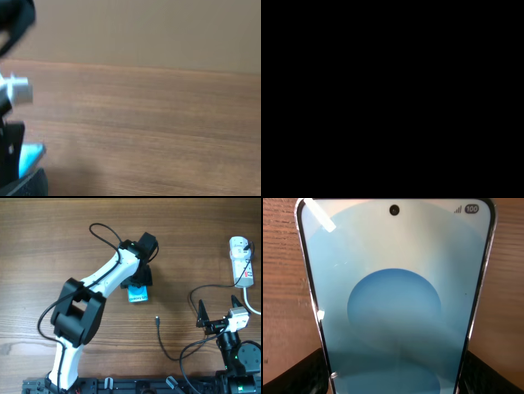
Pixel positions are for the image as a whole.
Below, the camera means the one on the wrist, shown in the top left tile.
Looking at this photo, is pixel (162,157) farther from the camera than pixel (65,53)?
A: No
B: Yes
A: No
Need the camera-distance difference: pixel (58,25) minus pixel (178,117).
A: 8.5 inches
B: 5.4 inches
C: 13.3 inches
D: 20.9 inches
A: 8.5 inches
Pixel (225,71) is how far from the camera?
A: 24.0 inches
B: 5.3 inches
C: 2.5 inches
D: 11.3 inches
A: 24.0 inches
